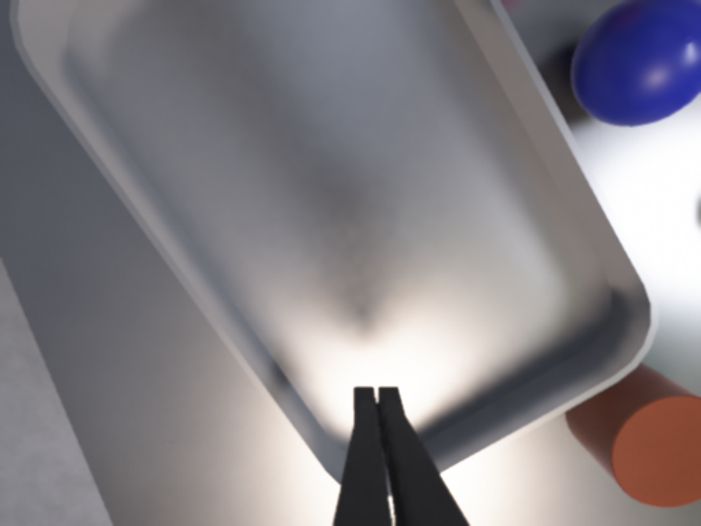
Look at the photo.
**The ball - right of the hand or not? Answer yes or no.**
yes

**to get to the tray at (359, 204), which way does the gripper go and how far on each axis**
left: 0.2 inches, then up: 2.8 inches, then forward: 1.1 inches

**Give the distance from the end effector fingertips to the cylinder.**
approximately 3.9 inches

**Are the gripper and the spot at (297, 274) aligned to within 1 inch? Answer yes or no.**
no

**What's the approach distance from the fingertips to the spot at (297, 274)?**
approximately 1.1 inches

